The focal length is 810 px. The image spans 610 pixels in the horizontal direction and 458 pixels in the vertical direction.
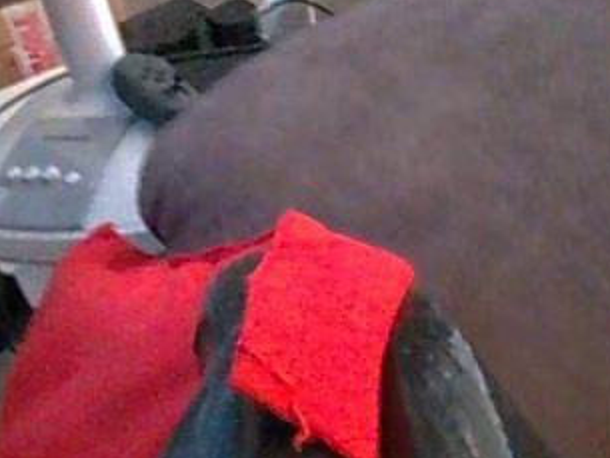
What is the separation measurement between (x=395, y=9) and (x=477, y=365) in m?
0.294

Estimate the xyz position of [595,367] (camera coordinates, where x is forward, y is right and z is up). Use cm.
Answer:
(24.4, 8.4, -4.1)

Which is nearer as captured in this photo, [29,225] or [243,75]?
[243,75]

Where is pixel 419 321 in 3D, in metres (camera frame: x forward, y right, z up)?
(0.071, 0.010, -0.008)

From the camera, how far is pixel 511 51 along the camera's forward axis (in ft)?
0.990

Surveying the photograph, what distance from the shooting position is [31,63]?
0.881 metres

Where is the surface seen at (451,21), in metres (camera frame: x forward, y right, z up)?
(0.322, 0.055, 0.080)

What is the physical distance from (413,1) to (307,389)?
30.7 cm

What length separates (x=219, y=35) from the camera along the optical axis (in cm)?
76.4

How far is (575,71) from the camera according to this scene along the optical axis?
29.1cm

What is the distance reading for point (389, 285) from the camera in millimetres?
74

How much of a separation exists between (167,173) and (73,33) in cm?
36.5

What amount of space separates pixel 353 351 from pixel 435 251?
19.3 cm

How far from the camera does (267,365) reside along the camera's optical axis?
0.202ft

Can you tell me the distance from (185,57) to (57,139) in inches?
4.98

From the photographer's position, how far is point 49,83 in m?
0.759

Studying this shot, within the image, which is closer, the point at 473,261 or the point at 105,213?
the point at 473,261

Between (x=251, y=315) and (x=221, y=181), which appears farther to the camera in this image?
(x=221, y=181)

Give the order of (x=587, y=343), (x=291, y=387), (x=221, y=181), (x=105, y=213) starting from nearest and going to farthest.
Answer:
1. (x=291, y=387)
2. (x=587, y=343)
3. (x=221, y=181)
4. (x=105, y=213)

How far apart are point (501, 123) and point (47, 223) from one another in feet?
1.336

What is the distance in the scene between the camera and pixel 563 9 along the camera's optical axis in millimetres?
315

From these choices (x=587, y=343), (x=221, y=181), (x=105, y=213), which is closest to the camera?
(x=587, y=343)

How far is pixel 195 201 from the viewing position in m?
0.309
